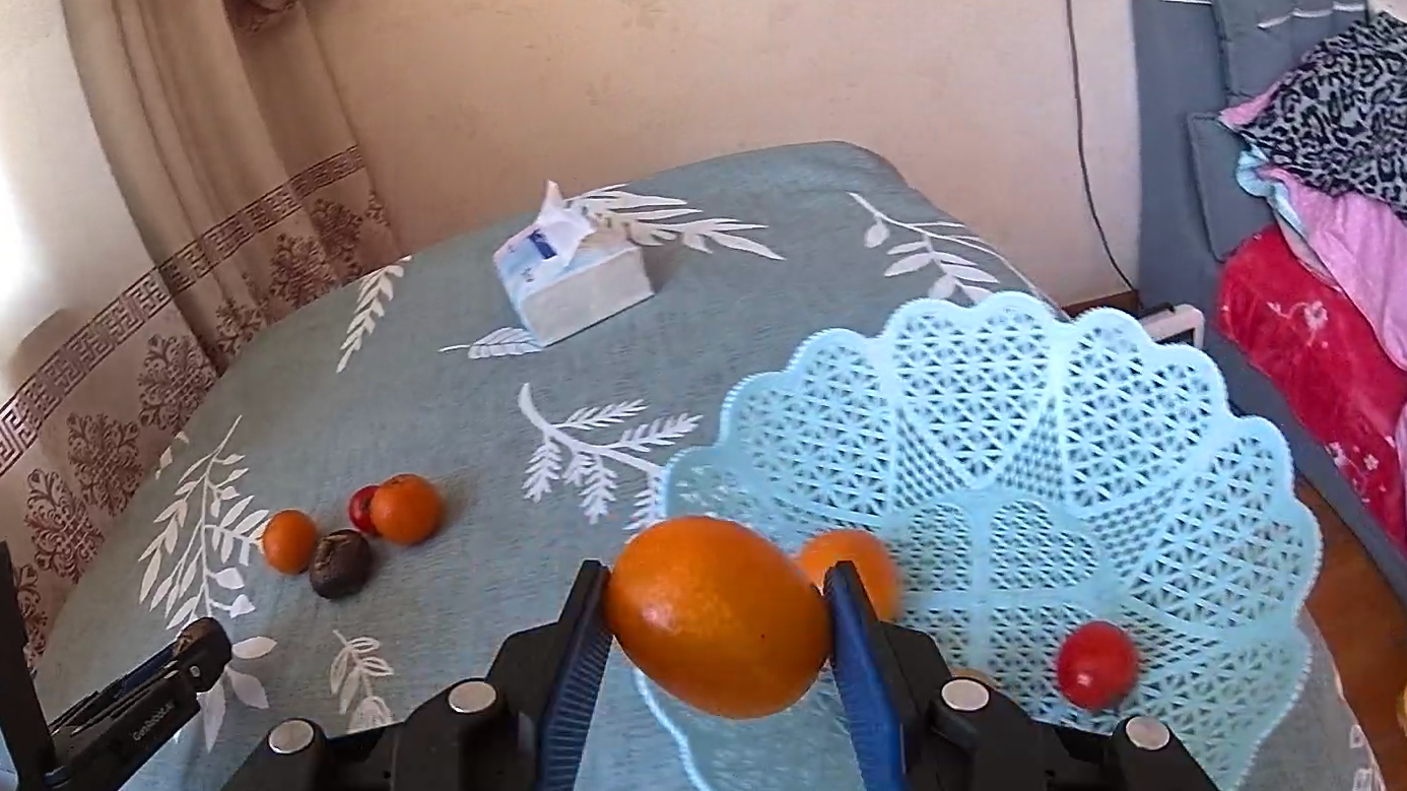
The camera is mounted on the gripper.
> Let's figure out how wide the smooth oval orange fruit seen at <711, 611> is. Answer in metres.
0.043
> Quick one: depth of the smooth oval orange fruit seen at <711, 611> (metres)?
0.102
